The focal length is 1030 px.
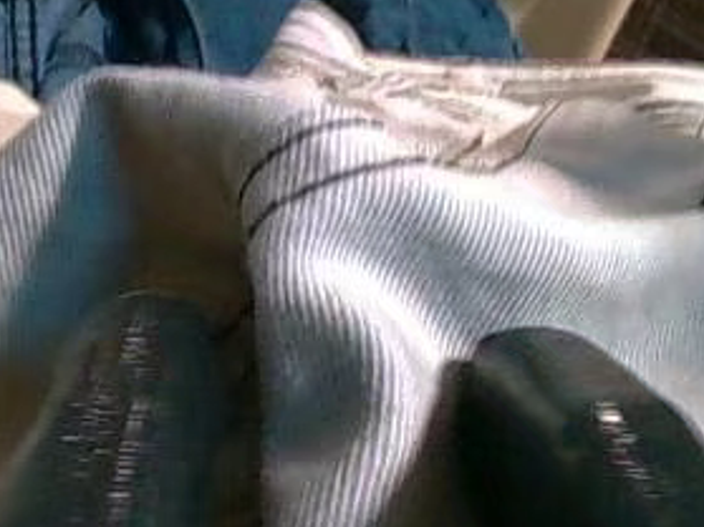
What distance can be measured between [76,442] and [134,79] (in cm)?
5.3

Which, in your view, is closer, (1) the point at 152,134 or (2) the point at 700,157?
(1) the point at 152,134

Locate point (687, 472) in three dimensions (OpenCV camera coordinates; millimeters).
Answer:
(23, 14, 73)

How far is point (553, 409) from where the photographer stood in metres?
0.081

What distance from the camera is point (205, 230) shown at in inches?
4.42

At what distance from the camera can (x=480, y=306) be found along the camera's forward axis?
10.7cm

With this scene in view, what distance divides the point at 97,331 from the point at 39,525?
0.024m

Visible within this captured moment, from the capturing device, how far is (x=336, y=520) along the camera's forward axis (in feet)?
0.281

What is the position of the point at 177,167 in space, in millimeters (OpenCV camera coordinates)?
(-19, -10, 111)

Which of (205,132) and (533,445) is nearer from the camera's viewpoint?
(533,445)

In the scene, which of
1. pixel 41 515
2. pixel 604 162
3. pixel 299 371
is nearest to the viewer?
pixel 41 515

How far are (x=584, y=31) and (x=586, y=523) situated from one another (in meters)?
0.643

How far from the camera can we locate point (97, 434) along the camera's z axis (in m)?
0.071

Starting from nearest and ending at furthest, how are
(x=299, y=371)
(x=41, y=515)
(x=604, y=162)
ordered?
(x=41, y=515), (x=299, y=371), (x=604, y=162)

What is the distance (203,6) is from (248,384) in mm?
329

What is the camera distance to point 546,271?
0.371 feet

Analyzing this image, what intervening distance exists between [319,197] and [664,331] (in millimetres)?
44

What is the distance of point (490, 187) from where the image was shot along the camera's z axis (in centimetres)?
11.3

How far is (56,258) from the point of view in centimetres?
11.3

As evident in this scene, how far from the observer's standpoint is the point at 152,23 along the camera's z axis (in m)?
0.366

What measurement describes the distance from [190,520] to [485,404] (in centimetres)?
2.9

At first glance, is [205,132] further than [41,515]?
Yes

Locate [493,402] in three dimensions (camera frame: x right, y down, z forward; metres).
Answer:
(0.012, 0.012, 0.088)
